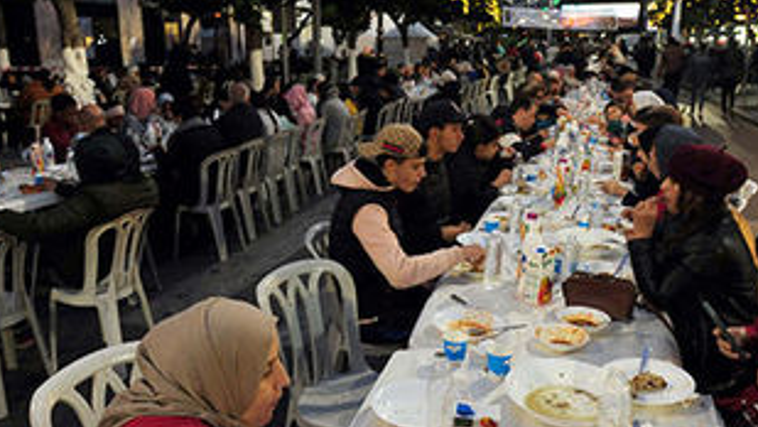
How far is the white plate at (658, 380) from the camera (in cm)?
257.8
